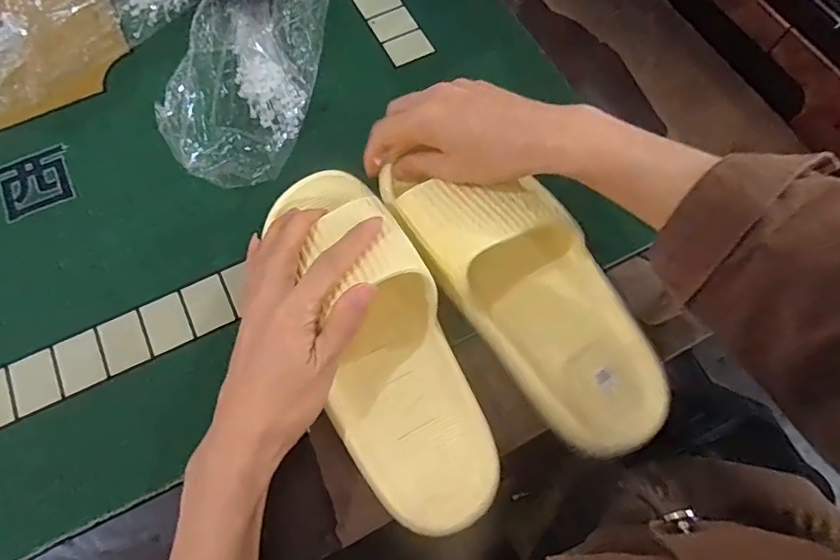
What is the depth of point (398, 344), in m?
0.319
